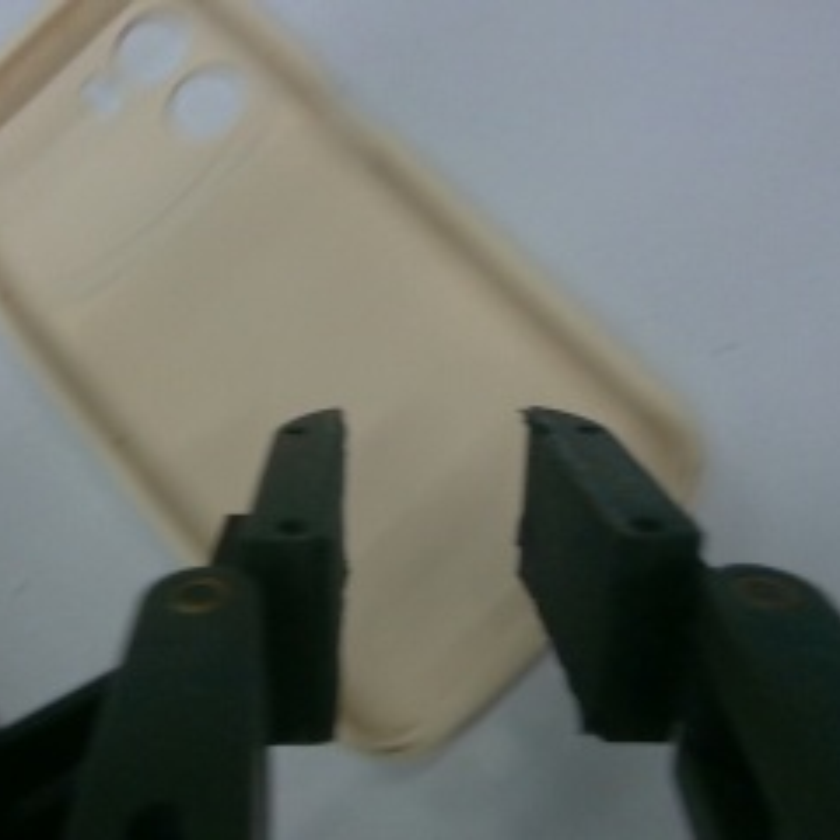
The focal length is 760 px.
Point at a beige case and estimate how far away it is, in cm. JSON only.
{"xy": [243, 278], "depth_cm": 15.4}
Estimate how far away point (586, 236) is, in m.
0.143
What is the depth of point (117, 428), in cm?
15.3
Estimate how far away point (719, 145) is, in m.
0.143
